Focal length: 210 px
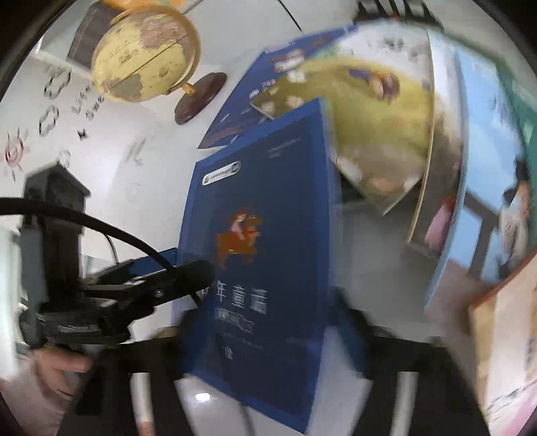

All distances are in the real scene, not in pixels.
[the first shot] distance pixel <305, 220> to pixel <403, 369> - 8.4 centimetres.
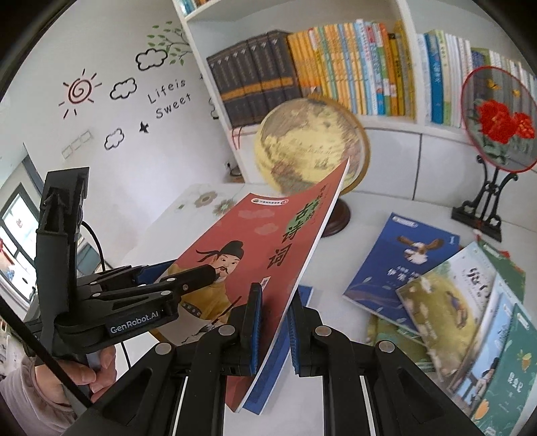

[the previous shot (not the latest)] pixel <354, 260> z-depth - 11.3 centimetres.
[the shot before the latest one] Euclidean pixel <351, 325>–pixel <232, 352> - 9.1 centimetres.
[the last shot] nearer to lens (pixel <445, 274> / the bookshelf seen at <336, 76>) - Pixel <445, 274>.
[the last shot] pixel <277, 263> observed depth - 15.3 centimetres.
